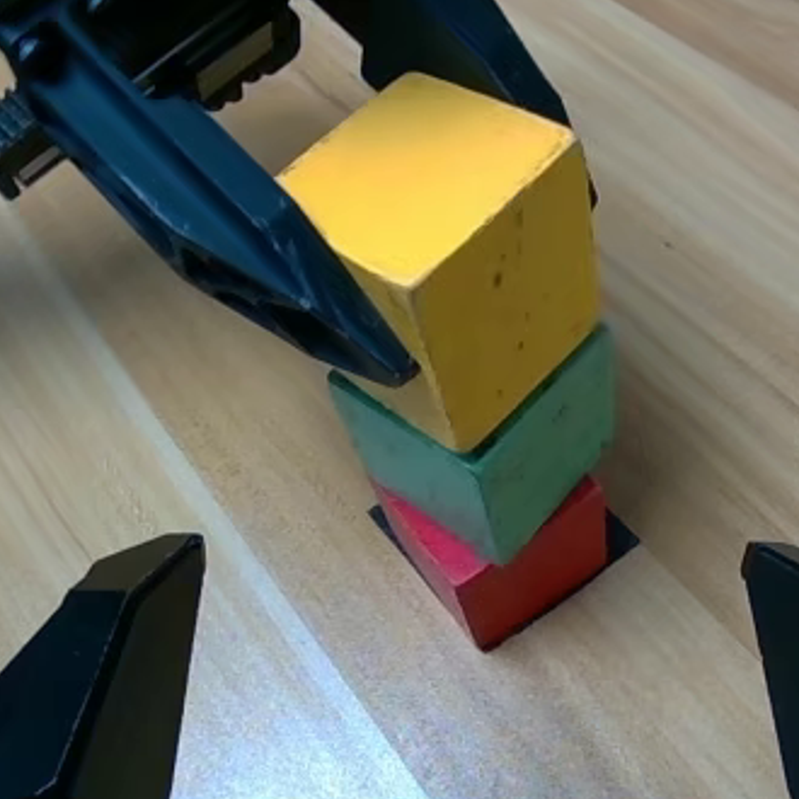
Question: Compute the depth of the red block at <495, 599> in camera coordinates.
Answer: approximately 22.0 centimeters

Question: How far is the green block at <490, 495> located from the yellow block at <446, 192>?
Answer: approximately 5.9 centimeters

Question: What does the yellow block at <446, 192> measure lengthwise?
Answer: approximately 6.0 centimeters

